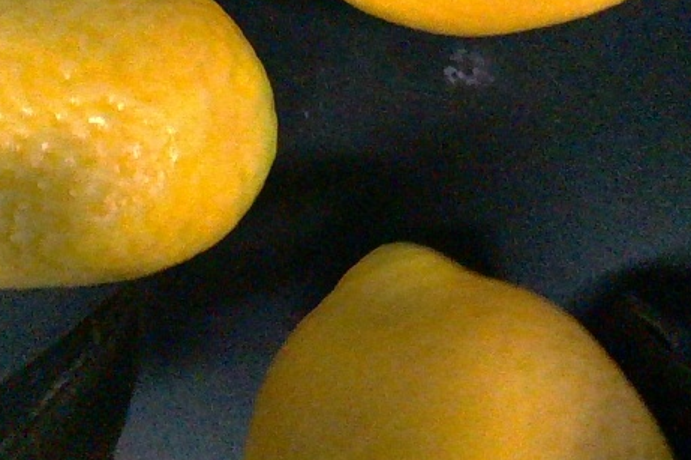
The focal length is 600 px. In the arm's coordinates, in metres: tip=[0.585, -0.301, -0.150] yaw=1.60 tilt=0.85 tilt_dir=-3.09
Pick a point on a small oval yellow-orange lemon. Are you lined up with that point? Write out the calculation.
Small oval yellow-orange lemon: pixel (445, 412)
Where the gripper would land if lowered vertically: (371, 313)
Error right in the image ≈ 0.007 m
Error up in the image ≈ -0.014 m
Image right, in the arm's axes = (cos(yaw), sin(yaw)) = (cos(1.60), sin(1.60)) = (-0.029, 1.000)
Image up, in the arm's axes = (-sin(yaw), cos(yaw)) = (-1.000, -0.029)
Move = error right · image right + error up · image up = 0.007 · (-0.029, 1.000) + (-0.014) · (-1.000, -0.029) = (0.014, 0.007) m
Goal = tip + move = (0.585, -0.301) + (0.014, 0.007) = (0.599, -0.294) m
Length of the move = √(0.014² + 0.007²) = 0.016 m
Lined up (within 0.02 m)? 0.016 < 0.02, so yes
